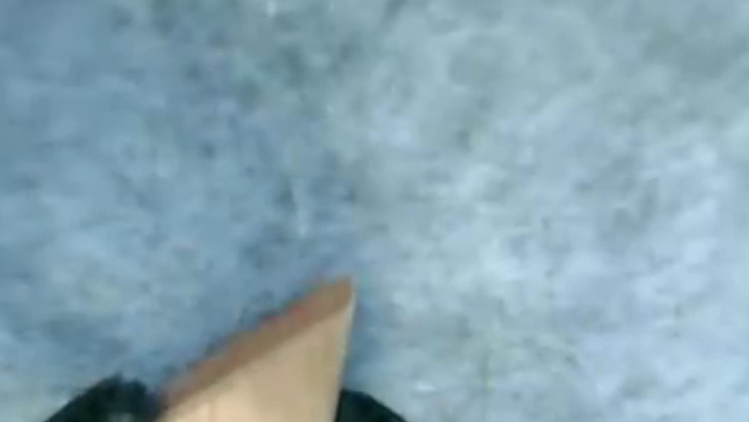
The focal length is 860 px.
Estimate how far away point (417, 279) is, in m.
0.100
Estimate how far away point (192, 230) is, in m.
0.098
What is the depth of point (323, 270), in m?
0.100
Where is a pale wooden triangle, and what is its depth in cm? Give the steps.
Location: (262, 413)
Edge pixels: (164, 392), (333, 420)
Size in pixels = √((333 − 164)² + (420 − 392)²) = 171 px
Actual size ≈ 2.1 cm
Distance from the camera = focal length × actual size / size in pixels = 860 × 2.1 / 171 = 10.6 cm
